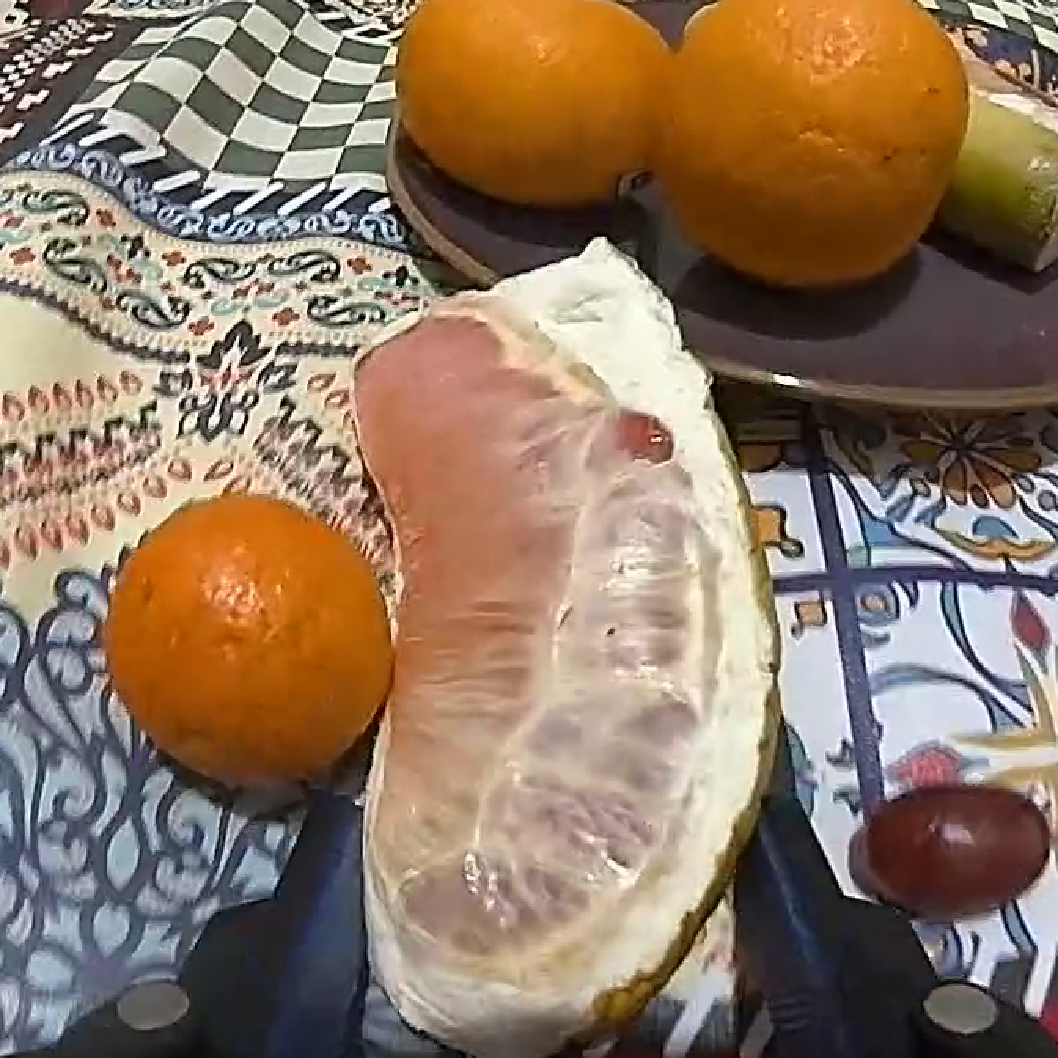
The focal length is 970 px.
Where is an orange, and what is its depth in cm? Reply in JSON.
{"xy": [249, 640], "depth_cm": 10.5}
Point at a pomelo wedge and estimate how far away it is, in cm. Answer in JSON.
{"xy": [573, 747], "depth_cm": 11.3}
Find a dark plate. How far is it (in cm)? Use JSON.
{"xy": [948, 329], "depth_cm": 18.3}
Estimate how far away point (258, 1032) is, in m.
0.07
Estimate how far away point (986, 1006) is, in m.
0.07
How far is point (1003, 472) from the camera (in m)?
0.17
